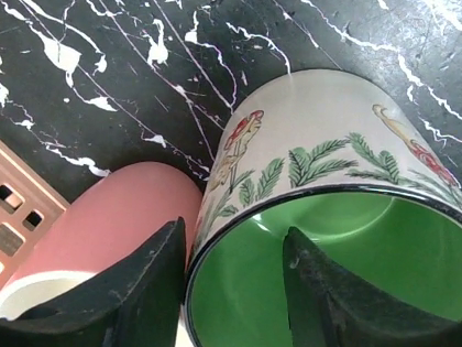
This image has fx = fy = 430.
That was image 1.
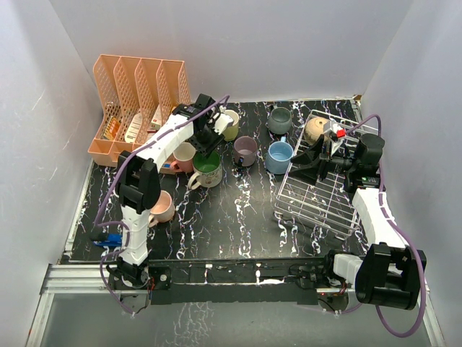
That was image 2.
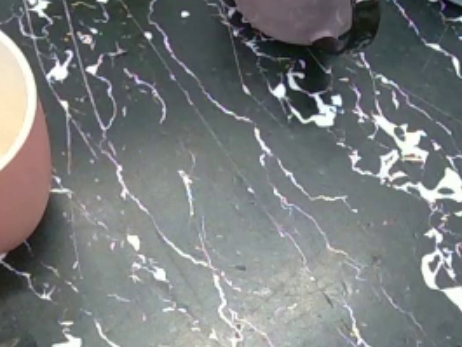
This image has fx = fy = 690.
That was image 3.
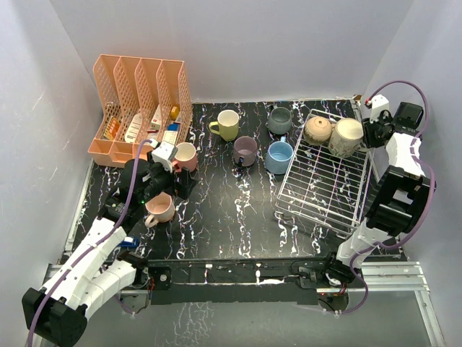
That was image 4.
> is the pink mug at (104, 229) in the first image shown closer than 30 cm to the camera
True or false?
true
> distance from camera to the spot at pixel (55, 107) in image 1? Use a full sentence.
The distance between the camera and the spot at pixel (55, 107) in image 1 comes out to 22.8 cm.
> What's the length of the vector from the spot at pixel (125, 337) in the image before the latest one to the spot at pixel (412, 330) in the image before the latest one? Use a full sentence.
The actual distance between the spot at pixel (125, 337) in the image before the latest one and the spot at pixel (412, 330) in the image before the latest one is close to 15.0 cm.
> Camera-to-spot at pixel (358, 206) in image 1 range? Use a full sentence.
Judging by eye, the spot at pixel (358, 206) in image 1 is 19.9 cm from the camera.
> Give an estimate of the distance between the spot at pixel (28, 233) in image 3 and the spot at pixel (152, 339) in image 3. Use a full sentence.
Going straight from the spot at pixel (28, 233) in image 3 to the spot at pixel (152, 339) in image 3 covers 8.0 cm.
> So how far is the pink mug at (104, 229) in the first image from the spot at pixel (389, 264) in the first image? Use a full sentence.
Between the pink mug at (104, 229) in the first image and the spot at pixel (389, 264) in the first image, the distance is 11.8 cm.
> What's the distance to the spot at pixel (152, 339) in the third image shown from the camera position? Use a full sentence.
The camera is separated from the spot at pixel (152, 339) in the third image shown by 33.5 cm.
